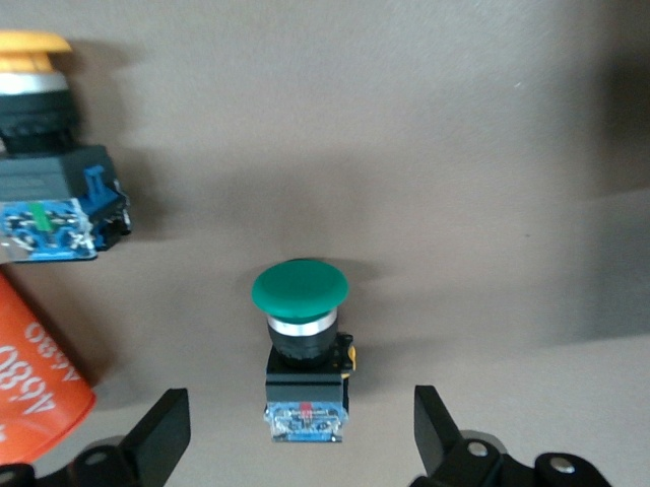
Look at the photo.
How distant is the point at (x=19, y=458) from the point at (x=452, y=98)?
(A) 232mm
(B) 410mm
(A) 232mm
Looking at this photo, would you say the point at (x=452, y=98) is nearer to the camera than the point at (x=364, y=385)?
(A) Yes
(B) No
(A) Yes
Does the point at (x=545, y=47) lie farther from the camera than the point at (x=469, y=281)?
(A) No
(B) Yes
(A) No
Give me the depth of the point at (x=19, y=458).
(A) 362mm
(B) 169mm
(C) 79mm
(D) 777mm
(B) 169mm
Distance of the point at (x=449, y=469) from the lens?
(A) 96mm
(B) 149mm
(A) 96mm
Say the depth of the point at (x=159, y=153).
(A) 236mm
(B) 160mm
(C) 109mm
(B) 160mm
